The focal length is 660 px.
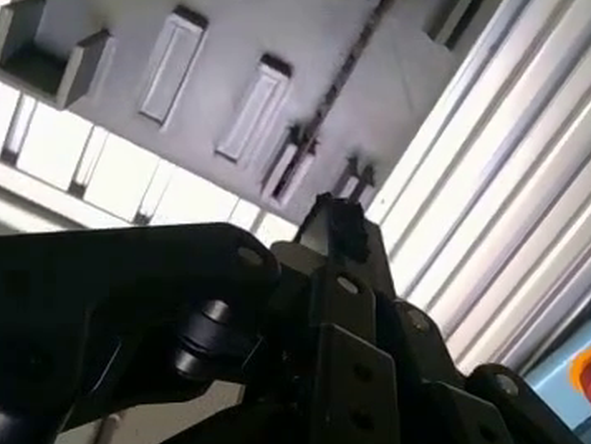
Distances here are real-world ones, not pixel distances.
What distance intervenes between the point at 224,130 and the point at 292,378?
0.262m

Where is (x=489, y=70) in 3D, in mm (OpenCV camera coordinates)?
(100, -78, 339)

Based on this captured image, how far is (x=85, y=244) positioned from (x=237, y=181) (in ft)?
0.874

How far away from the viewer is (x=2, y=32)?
300 millimetres

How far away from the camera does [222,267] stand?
10.4 cm

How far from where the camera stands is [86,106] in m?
0.348

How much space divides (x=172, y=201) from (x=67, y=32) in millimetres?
102

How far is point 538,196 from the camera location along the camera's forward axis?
0.367m

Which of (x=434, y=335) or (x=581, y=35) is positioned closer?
(x=434, y=335)

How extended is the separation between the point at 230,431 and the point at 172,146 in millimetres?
286

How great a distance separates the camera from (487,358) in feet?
1.361

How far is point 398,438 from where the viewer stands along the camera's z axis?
8.2 centimetres

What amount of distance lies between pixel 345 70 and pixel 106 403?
10.44 inches

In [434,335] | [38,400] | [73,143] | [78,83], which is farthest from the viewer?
[73,143]

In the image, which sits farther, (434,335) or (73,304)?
(434,335)

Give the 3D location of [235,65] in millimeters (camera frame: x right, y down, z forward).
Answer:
(-30, -78, 335)

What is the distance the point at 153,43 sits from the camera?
1.091ft

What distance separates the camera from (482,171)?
36.3cm

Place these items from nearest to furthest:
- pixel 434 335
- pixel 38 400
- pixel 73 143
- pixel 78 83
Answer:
pixel 38 400
pixel 434 335
pixel 78 83
pixel 73 143

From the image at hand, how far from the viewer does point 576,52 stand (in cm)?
33.4

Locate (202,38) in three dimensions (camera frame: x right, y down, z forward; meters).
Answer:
(-0.045, -0.089, 0.329)

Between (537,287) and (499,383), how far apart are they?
30.2 centimetres

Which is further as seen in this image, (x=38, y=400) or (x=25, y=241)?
(x=25, y=241)
